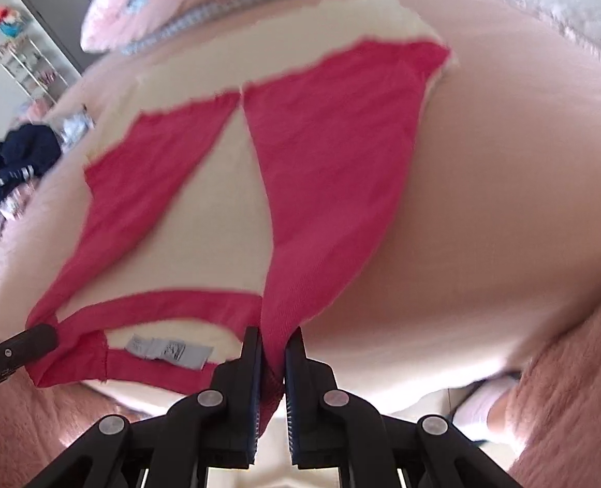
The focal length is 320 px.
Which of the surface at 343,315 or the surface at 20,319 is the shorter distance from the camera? The surface at 343,315.
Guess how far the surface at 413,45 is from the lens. Around 29.1 centimeters.
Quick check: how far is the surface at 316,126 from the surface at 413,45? Around 17.0 centimeters.
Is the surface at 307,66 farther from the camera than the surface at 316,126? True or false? True.
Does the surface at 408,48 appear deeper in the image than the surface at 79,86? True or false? False.
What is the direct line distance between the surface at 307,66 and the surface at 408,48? Around 12.5 centimeters.
